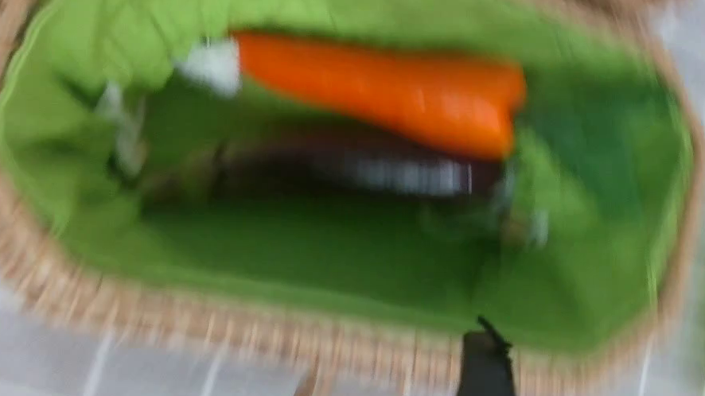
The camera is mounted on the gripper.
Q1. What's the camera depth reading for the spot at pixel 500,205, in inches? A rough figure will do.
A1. 13

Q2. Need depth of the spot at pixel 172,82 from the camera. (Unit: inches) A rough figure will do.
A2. 12

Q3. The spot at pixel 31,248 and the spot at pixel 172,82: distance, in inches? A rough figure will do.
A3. 5

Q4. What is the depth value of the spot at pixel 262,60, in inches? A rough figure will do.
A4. 12

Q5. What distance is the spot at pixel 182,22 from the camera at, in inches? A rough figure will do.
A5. 11

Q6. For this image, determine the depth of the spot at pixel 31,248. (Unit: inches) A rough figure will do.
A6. 8

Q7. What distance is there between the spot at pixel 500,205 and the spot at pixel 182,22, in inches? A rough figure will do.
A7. 6

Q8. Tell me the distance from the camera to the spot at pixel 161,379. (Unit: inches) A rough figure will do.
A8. 13

